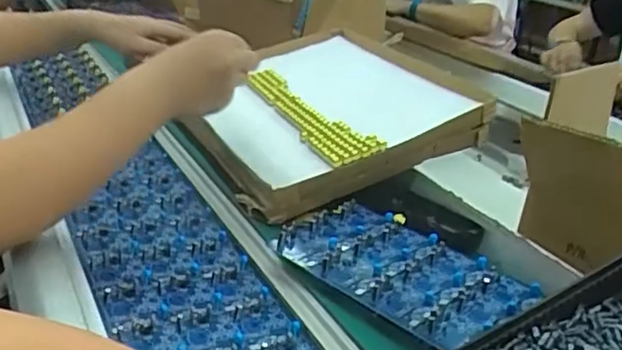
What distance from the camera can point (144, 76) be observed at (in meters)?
0.55

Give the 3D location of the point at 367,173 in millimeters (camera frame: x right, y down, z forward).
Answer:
(54, -2, 604)

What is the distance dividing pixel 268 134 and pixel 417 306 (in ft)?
1.01

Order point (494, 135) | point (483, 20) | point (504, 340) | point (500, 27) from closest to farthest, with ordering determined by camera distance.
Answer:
point (504, 340)
point (494, 135)
point (483, 20)
point (500, 27)

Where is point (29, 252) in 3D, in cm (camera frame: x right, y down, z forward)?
(-22.2, 6.1, 50.0)

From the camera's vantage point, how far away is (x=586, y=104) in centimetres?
76.4

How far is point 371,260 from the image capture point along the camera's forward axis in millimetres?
523

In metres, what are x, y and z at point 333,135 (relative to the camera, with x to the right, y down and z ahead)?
(0.023, -0.042, 0.667)

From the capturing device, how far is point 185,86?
1.887 ft

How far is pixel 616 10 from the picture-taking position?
132.7cm

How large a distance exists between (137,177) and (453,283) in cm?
34.9

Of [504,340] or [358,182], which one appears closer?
[504,340]

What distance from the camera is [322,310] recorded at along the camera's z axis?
482 millimetres

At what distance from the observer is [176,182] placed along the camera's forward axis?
670 mm

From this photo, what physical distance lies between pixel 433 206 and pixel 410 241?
0.08 m

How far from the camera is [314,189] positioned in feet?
1.98

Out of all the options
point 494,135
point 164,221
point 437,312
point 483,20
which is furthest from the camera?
point 483,20

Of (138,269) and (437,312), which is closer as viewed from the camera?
(437,312)

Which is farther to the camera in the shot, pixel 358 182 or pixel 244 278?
pixel 358 182

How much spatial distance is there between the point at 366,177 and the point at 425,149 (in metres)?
0.07

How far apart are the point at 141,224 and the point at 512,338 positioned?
33.9 centimetres

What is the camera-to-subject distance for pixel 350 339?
1.502 feet

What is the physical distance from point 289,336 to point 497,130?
73.0 cm
